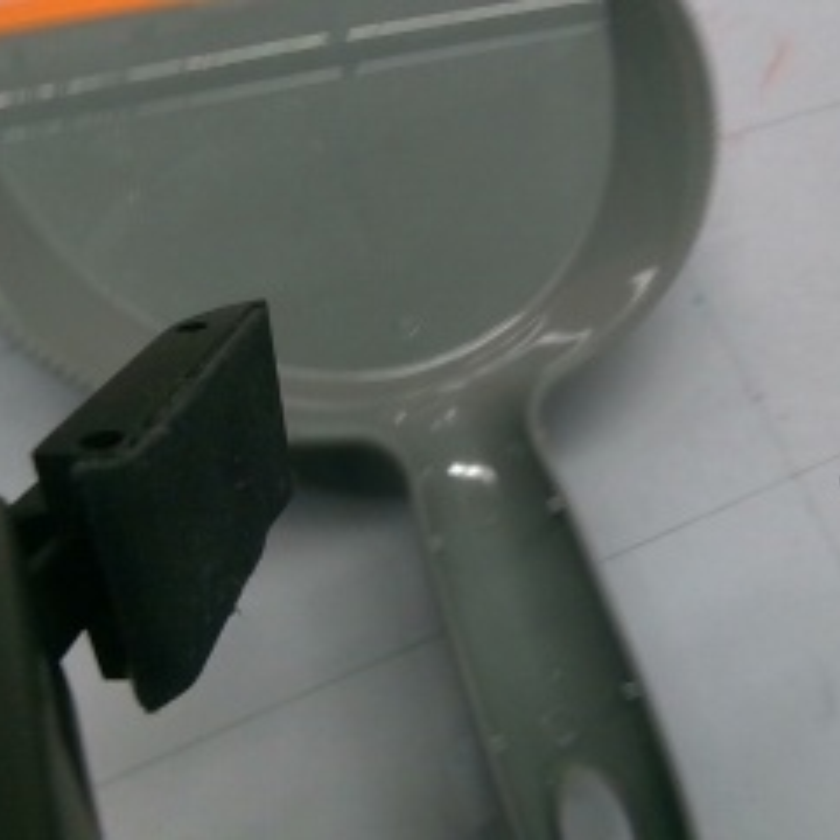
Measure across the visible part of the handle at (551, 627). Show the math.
Physical span ≈ 3.4 cm
Endpoints: (459, 658), (608, 609)
Span in the image = √((608 - 459)² + (658 - 609)²) = 157 px
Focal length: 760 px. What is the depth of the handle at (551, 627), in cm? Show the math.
Distance from the camera = focal length × physical span / span in the image = 760 × 3.4 / 157 = 16.5 cm
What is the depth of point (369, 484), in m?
0.168
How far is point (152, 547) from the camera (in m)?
0.072
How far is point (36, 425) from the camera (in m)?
0.162
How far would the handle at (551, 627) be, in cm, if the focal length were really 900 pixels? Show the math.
Distance from the camera = focal length × physical span / span in the image = 900 × 3.4 / 157 = 19.5 cm
